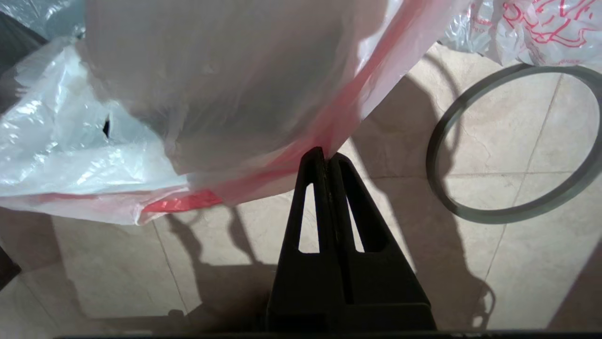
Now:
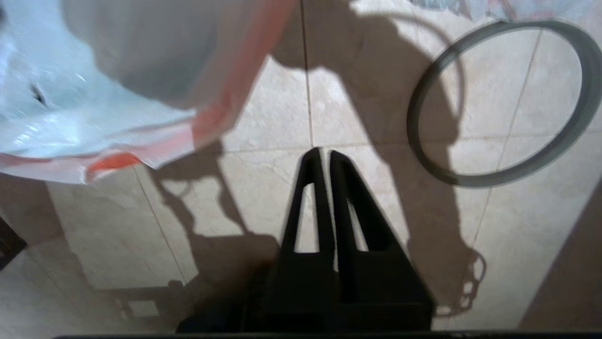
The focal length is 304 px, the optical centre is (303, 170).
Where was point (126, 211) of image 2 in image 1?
[131, 238]
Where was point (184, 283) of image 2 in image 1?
[185, 313]
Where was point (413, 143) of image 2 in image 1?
[431, 178]
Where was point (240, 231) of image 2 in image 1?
[248, 261]
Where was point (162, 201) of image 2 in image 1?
[169, 229]
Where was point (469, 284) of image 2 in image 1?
[479, 318]
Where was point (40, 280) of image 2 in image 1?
[30, 308]
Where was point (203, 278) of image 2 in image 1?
[206, 308]
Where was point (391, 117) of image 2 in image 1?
[410, 152]
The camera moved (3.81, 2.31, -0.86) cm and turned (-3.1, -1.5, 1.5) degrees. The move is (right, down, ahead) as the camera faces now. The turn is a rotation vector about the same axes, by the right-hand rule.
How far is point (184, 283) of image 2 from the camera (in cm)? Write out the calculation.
In image 1: (185, 313)
Lens distortion: small
Corrected for the turn = (185, 313) rotated by (3.1, 1.5, -1.5) degrees = (200, 295)
Parallax in x = 200 − 184 = 16 px
Pixels from centre = 200 − 303 = -103 px
Depth = (focal length × move right − pixels from centre × move ahead) ÷ parallax = (304 × 3.81 − (-103) × (-0.86)) ÷ 16 = (1158.24 − 88.58) ÷ 16 = 1069.66 ÷ 16 = 66.9 cm
